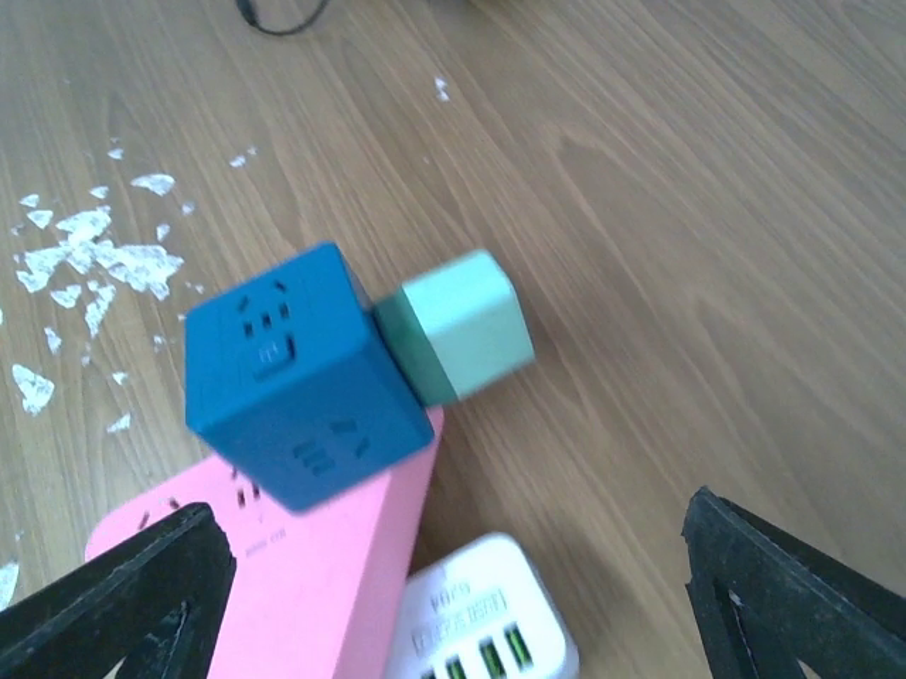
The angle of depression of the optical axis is 68°.
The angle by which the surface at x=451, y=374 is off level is 63°.
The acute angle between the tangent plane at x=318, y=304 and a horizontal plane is 22°.
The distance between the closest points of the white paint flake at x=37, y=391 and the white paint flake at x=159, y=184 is 5 in.
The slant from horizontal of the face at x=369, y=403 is 66°.
